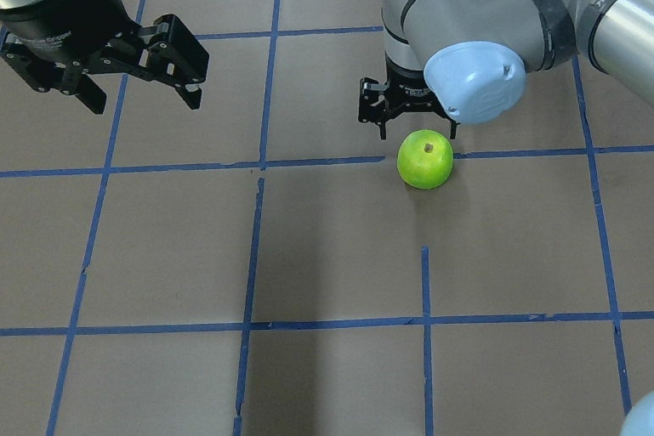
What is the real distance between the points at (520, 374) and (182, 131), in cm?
61.5
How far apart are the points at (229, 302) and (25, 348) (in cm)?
27.7
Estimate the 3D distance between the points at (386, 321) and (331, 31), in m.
0.486
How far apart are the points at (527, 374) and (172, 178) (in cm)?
58.2
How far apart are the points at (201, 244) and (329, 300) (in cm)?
20.5
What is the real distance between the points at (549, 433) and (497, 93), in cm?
45.8
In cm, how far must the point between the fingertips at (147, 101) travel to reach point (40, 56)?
9.1
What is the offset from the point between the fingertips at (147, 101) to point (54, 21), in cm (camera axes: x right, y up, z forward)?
0.5, 3.6, -15.3
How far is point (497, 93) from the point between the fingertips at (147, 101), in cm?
32.0
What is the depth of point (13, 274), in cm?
84.0
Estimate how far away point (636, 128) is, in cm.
88.6
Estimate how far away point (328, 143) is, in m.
0.902
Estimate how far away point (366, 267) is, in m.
0.823
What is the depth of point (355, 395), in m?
0.750
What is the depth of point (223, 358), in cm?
77.9
